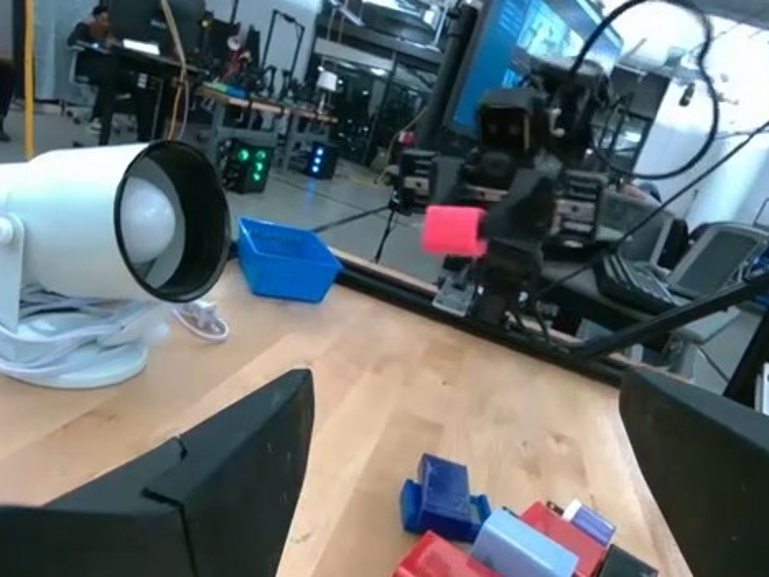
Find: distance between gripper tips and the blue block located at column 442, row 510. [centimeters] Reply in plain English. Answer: Measured at the fingertips, my distance to the blue block located at column 442, row 510 is 25.5cm.
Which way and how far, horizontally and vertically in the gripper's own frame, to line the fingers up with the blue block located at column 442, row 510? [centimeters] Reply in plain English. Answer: In the end effector's frame, pointing the fingers straight at the blue block located at column 442, row 510 calls for a shift of 0.6cm to the right and 18.8cm down.
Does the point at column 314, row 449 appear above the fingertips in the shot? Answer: No.
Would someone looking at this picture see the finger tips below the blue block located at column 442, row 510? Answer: No.
